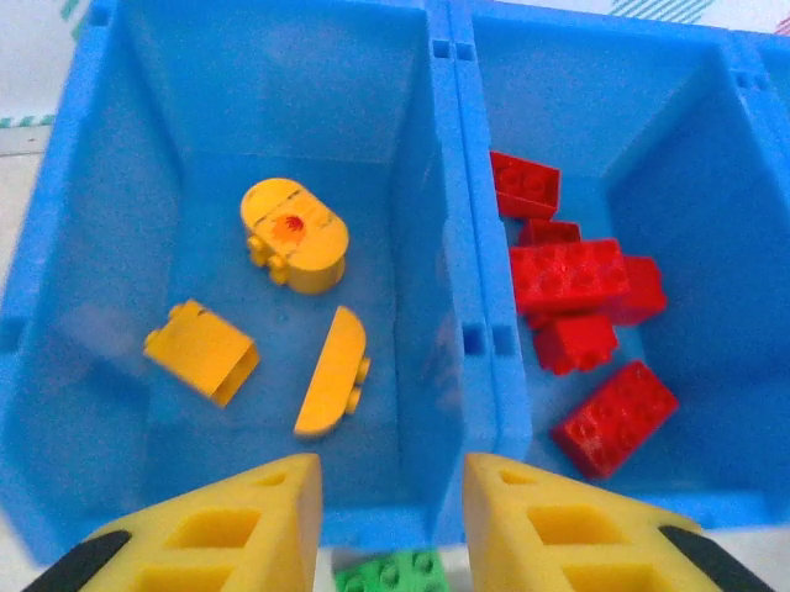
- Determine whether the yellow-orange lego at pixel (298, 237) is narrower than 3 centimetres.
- no
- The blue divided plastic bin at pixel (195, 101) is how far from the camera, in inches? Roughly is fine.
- 10 inches.
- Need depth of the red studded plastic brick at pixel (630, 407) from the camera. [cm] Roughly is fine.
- Roughly 25 centimetres from the viewpoint.
